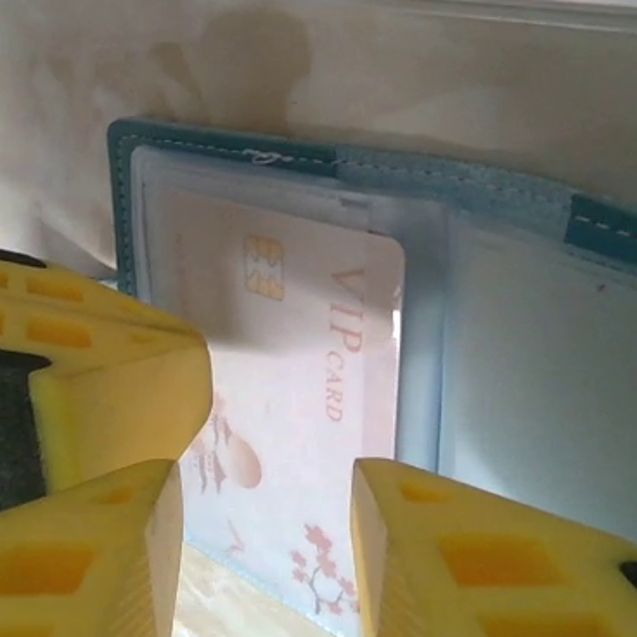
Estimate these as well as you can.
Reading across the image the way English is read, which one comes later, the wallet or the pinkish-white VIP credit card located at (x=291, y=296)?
the wallet
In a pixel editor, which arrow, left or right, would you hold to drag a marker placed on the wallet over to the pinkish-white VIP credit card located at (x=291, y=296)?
left
